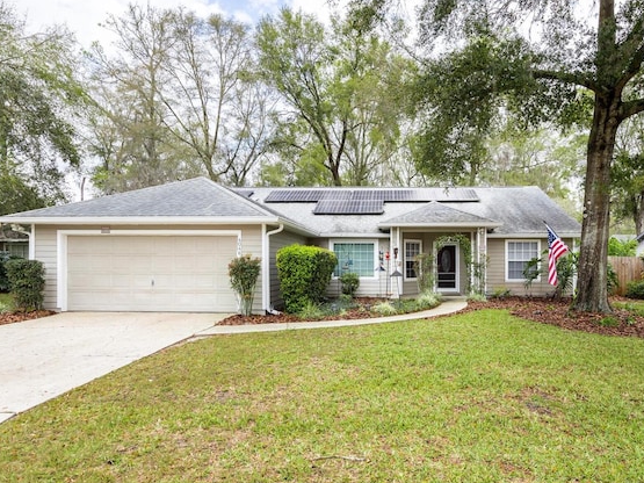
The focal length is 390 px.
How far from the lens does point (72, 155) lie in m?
12.0

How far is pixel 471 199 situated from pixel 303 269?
9.38 m

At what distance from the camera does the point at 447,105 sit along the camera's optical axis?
9.31 m

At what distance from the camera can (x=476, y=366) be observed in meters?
5.35

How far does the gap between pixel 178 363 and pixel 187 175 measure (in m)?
20.4

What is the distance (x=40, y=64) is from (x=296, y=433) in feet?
40.8

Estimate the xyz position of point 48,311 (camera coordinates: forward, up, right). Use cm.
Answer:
(959, -176, -686)

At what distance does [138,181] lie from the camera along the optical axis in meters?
23.5

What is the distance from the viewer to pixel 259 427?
11.4ft

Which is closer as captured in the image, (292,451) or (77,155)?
(292,451)

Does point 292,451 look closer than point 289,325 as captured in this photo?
Yes

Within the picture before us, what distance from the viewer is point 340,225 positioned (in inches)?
553

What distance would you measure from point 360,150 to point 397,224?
15186mm

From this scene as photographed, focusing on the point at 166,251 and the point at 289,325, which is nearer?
the point at 289,325

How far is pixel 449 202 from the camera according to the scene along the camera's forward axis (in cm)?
1589

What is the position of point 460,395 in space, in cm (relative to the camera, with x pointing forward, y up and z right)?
(431, -165, 148)

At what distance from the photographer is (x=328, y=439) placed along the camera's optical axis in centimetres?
328

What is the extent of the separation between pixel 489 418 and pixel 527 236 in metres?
11.2

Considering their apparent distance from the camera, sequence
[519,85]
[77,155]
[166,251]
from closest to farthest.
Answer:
1. [519,85]
2. [166,251]
3. [77,155]

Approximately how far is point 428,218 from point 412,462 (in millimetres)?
10136

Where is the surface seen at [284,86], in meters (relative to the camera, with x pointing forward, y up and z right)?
(23.89, 9.41, -2.28)

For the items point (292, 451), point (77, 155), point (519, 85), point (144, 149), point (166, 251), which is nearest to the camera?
point (292, 451)

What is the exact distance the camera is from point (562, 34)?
887 cm
